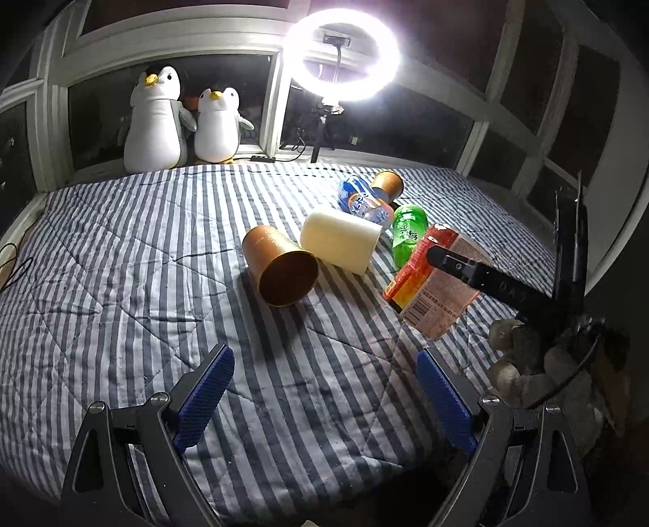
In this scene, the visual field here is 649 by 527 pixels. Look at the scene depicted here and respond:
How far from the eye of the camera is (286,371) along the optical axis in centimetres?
22.5

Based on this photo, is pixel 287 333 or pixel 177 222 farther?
pixel 177 222

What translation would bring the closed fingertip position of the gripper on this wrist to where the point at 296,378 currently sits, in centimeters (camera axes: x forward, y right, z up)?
(9.2, -2.8, -6.2)

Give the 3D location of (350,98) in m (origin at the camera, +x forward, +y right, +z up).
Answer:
(0.523, 0.064, 0.457)

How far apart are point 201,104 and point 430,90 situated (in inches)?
29.28

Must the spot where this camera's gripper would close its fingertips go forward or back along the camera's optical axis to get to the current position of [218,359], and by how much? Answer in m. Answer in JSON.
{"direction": "back", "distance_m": 0.032}

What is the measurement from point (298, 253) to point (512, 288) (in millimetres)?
213

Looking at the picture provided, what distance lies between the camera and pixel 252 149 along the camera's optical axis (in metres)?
0.65

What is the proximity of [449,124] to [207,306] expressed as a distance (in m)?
1.11

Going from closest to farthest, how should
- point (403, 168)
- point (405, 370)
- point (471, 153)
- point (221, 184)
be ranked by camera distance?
point (405, 370), point (221, 184), point (403, 168), point (471, 153)

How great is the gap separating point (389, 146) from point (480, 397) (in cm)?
95.6

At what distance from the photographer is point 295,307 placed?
0.932 ft

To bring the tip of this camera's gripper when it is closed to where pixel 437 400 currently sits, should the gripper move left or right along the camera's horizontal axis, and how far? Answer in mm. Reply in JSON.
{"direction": "right", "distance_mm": 48}

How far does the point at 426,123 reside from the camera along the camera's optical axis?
798mm

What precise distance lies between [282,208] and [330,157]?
406 mm

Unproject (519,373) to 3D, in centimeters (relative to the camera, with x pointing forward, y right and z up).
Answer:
(15.1, 16.3, -8.2)

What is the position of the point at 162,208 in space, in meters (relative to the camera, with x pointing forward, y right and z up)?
(0.370, -0.295, 0.121)

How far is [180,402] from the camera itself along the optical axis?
0.07 m

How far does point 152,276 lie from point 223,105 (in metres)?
0.45

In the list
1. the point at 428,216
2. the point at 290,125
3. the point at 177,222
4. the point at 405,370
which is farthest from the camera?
the point at 290,125

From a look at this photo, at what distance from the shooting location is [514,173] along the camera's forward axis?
121.8 centimetres

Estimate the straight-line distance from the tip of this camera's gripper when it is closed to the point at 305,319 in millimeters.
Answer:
147

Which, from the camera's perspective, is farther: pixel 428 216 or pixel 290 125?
pixel 290 125

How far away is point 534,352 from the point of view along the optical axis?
0.464 feet

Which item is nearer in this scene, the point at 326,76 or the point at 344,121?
the point at 326,76

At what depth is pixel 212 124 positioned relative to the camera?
48.0 cm

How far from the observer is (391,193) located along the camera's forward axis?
1.611 feet
